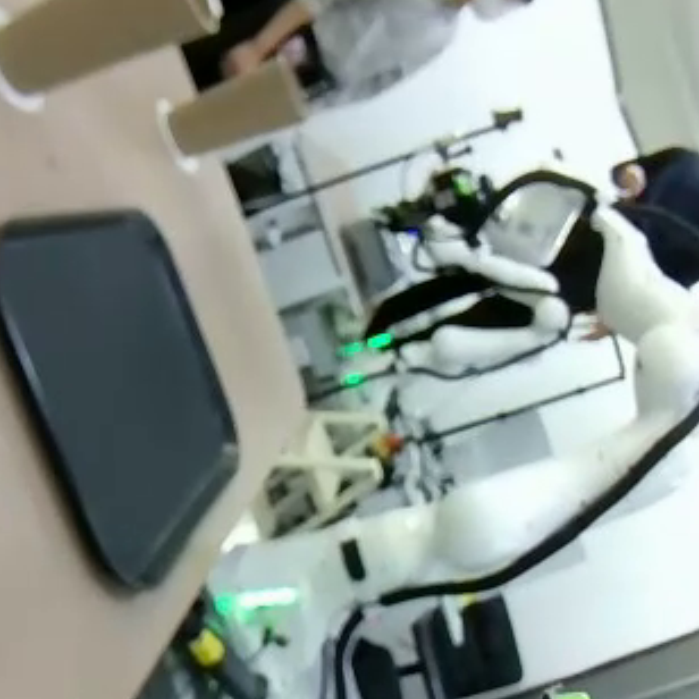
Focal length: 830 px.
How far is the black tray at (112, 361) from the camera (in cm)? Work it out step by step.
Physical size ≈ 26.2 cm
Edges: (55, 219), (183, 547)
Apparent size = √((183 - 55)² + (547 - 219)²) = 352 px
Depth = focal length · physical size / apparent size = 830 · 26.2 / 352 = 61.8 cm
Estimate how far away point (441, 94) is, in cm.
298.2
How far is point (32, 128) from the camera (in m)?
0.60
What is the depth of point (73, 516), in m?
0.51
